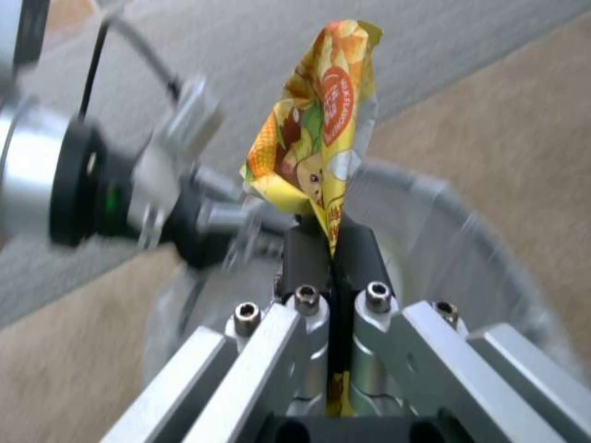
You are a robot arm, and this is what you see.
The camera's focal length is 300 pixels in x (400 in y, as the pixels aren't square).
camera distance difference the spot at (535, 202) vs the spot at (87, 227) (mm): 364
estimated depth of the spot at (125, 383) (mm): 502
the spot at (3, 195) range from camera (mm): 164
